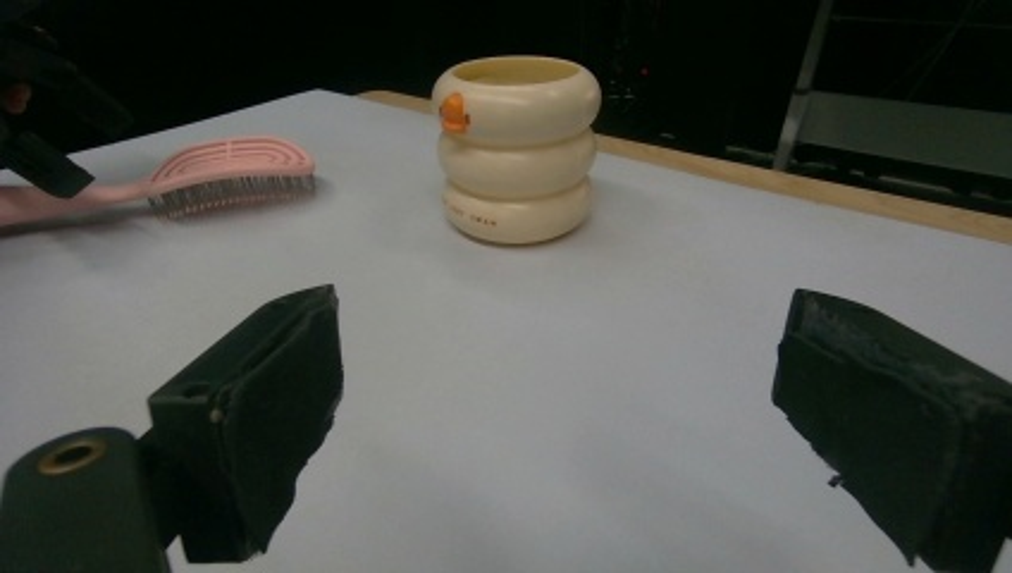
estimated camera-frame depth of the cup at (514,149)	0.293 m.
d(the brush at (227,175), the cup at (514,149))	0.220 m.
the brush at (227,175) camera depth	0.372 m.
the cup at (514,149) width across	0.094 m.
